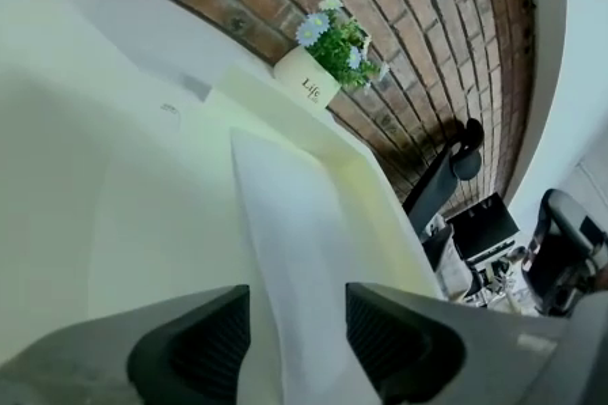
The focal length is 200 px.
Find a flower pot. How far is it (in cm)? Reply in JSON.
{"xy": [297, 71], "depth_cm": 32.3}
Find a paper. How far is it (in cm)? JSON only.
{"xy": [300, 235], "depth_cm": 16.5}
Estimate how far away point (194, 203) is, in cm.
11.9
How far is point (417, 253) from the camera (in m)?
0.192
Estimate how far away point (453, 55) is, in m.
0.409
